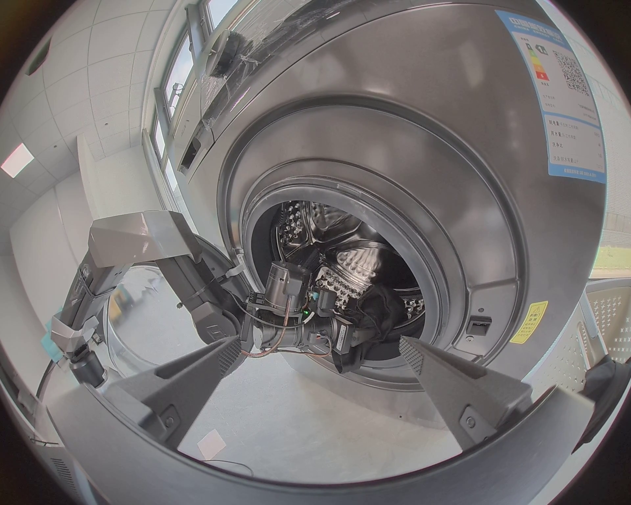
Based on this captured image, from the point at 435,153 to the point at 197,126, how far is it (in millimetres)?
289

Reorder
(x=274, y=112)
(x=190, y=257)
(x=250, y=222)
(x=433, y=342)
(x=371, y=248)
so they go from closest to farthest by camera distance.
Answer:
(x=274, y=112) → (x=433, y=342) → (x=190, y=257) → (x=250, y=222) → (x=371, y=248)

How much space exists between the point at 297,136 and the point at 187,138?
236 mm

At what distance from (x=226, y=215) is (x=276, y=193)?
0.149m

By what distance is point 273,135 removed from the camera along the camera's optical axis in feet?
0.472

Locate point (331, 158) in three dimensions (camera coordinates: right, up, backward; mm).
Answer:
(13, 77, -130)

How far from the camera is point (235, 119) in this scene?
147 millimetres

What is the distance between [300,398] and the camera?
0.475 m

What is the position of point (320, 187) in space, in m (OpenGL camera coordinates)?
(0.004, 0.056, -0.144)

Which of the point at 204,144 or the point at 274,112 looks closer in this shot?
the point at 274,112

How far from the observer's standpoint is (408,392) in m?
0.220

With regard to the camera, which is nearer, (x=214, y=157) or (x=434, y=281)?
(x=434, y=281)

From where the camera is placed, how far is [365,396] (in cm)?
33.0

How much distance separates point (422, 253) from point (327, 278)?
0.476 metres

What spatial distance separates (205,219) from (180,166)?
0.424 ft

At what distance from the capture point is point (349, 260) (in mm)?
551

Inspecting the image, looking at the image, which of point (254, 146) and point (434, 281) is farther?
point (254, 146)

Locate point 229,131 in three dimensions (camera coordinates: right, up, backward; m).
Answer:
(-0.101, 0.141, -0.161)

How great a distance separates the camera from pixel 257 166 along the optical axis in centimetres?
18.1

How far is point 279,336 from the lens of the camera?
213 millimetres

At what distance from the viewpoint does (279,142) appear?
0.480ft

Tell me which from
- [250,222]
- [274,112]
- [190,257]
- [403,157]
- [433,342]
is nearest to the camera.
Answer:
[403,157]

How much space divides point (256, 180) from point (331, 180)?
4.16 inches
